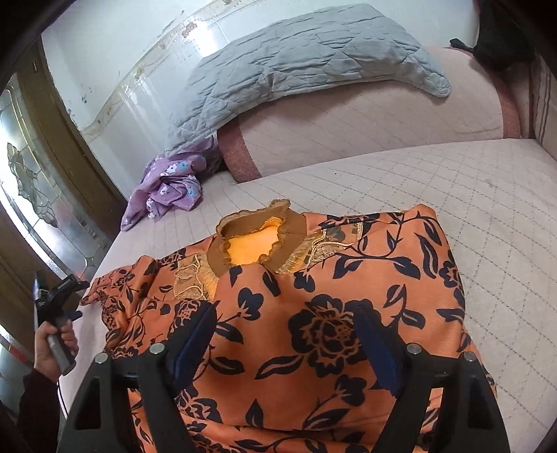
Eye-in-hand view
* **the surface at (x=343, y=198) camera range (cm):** 29
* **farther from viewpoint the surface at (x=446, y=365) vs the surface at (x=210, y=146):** surface at (x=210, y=146)
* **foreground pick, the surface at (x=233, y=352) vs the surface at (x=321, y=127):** surface at (x=233, y=352)
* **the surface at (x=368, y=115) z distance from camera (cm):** 32
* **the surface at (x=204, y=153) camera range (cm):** 50
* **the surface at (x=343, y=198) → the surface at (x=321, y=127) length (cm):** 17
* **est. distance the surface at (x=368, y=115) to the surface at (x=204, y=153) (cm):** 40
